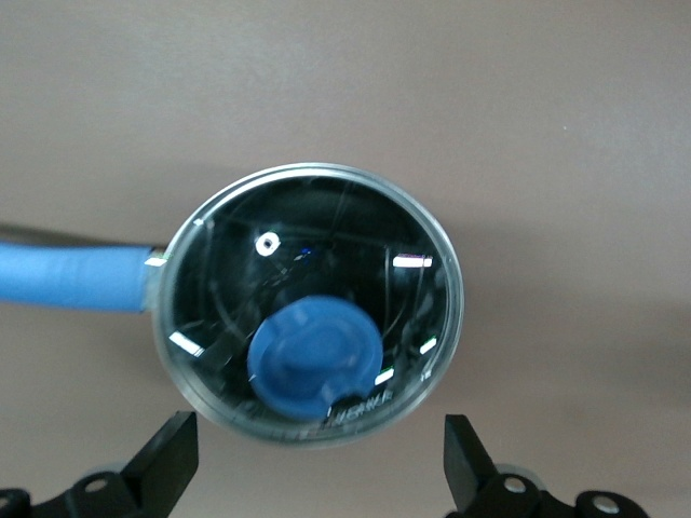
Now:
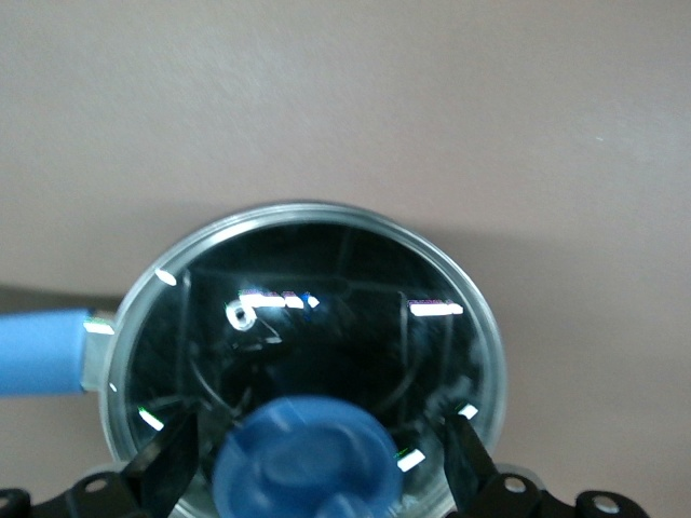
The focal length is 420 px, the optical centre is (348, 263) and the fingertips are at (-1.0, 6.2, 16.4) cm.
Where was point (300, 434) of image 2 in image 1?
[312, 325]
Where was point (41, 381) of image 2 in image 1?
[113, 301]
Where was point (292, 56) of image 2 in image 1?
[315, 49]
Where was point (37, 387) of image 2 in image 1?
[109, 307]
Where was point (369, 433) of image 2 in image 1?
[362, 326]
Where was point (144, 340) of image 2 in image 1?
[183, 273]
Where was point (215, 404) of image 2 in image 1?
[230, 329]
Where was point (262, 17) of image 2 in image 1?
[292, 15]
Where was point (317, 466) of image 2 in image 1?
[322, 353]
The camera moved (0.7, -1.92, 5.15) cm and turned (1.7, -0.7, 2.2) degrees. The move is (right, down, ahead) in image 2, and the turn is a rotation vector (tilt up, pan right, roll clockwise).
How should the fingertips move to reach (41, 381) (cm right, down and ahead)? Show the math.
Same point in image 1: (113, 301)
Lens distortion: small
Corrected for the turn = (113, 301) rotated by (-1.7, 0.7, -2.2) degrees = (121, 322)
Shift in x = 121 - 41 = 80 px
Pixels from centre = 121 - 348 = -227 px
Depth = (focal length · move right - pixels from centre · move ahead) / shift = (420 · 0.7 - (-227) · 5.15) / 80 = (294 - (-1169.05)) / 80 = 1463.05 / 80 = 18.3 cm
Right of the camera ≈ -13.6 cm
Down from the camera ≈ 5.2 cm
From the fingertips = (right, down, depth) - fingertips = (-13.6, 5.2, 18.3) - (-1.0, 6.2, 16.4) = (-12.6, -1.0, 1.9) cm
If I closed now, would that point be between the fingertips? no
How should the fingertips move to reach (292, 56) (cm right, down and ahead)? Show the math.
Same point in image 1: (315, 49)
Lens distortion: small
Corrected for the turn = (315, 49) rotated by (-1.7, 0.7, -2.2) degrees = (313, 66)
Shift in x = 313 - 292 = 21 px
Pixels from centre = 313 - 348 = -35 px
Depth = (focal length · move right - pixels from centre · move ahead) / shift = (420 · 0.7 - (-35) · 5.15) / 21 = (294 - (-180.25)) / 21 = 474.25 / 21 = 22.6 cm
Right of the camera = (x - centre x) · depth / focal length = (292 - 348) · 22.6 / 420 = -3.0 cm
Down from the camera = (y - centre y) · depth / focal length = (56 - 263) · 22.6 / 420 = -11.1 cm
From the fingertips = (right, down, depth) - fingertips = (-3.0, -11.1, 22.6) - (-1.0, 6.2, 16.4) = (-2.0, -17.3, 6.2) cm
If I closed now, would that point be between the fingertips? no
